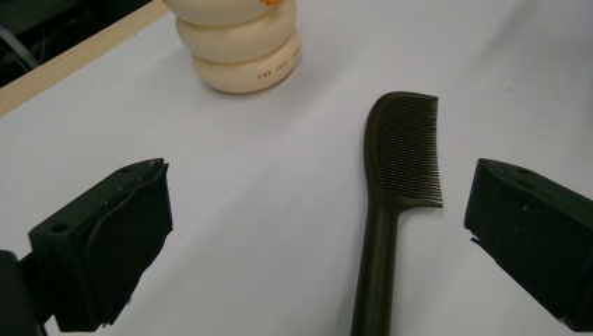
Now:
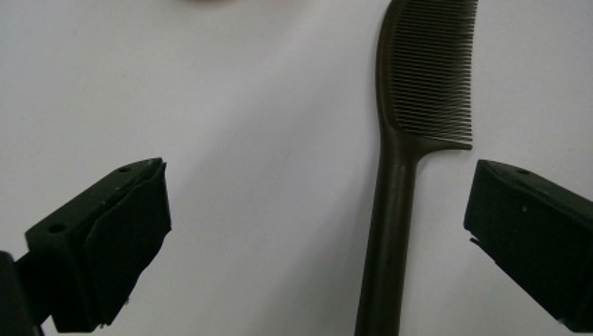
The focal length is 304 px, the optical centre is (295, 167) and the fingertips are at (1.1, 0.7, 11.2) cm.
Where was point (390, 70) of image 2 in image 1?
[375, 147]
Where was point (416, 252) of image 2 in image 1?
[401, 295]
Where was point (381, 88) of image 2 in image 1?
[368, 160]
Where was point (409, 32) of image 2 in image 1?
[388, 123]
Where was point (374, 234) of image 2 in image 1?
[363, 271]
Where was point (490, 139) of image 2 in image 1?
[458, 201]
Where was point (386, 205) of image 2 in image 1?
[374, 246]
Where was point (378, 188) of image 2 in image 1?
[366, 234]
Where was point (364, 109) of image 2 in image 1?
[354, 176]
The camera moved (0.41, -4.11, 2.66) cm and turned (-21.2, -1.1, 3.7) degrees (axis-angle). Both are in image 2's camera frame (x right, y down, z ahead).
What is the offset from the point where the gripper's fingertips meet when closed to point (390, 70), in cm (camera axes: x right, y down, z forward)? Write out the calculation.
Match in image 1: (375, 147)
Lens distortion: small
Corrected for the turn = (375, 147) rotated by (21.2, 1.1, -3.7) degrees = (385, 19)
Parallax in y = 19 - 70 = -51 px
Pixels from centre = 19 - 167 = -148 px
Depth = (focal length * move down - pixels from centre * move ahead) / parallax = (304 * (-4.11) - (-148) * 2.66) / (-51) = (-1249.44 - (-393.68)) / (-51) = -855.76 / (-51) = 16.8 cm
Right of the camera = (x - centre x) * depth / focal length = (390 - 295) * 16.8 / 304 = 5.2 cm
Down from the camera = (y - centre y) * depth / focal length = (70 - 167) * 16.8 / 304 = -5.4 cm
From the fingertips = (right, down, depth) - fingertips = (5.2, -5.4, 16.8) - (1.1, 0.7, 11.2) = (4.1, -6.1, 5.6) cm
Is that point where the fingertips would close? no
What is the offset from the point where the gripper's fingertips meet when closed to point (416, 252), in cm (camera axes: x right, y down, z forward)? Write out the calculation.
Match in image 1: (401, 295)
Lens distortion: small
Corrected for the turn = (401, 295) rotated by (21.2, 1.1, -3.7) degrees = (403, 170)
Parallax in y = 170 - 252 = -82 px
Pixels from centre = 170 - 167 = 3 px
Depth = (focal length * move down - pixels from centre * move ahead) / parallax = (304 * (-4.11) - 3 * 2.66) / (-82) = (-1249.44 - 7.98) / (-82) = -1257.42 / (-82) = 15.3 cm
Right of the camera = (x - centre x) * depth / focal length = (416 - 295) * 15.3 / 304 = 6.1 cm
Down from the camera = (y - centre y) * depth / focal length = (252 - 167) * 15.3 / 304 = 4.3 cm
From the fingertips = (right, down, depth) - fingertips = (6.1, 4.3, 15.3) - (1.1, 0.7, 11.2) = (5.0, 3.6, 4.1) cm
Is that point where the fingertips would close? no
